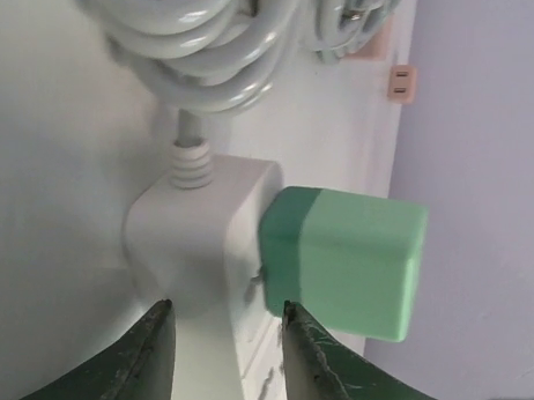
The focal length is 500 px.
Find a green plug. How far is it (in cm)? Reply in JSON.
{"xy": [341, 238], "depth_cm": 13.7}
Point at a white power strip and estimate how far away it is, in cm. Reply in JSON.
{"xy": [192, 228], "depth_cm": 13.1}
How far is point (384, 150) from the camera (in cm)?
63.7
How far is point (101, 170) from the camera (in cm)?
12.4
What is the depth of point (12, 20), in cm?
9.3
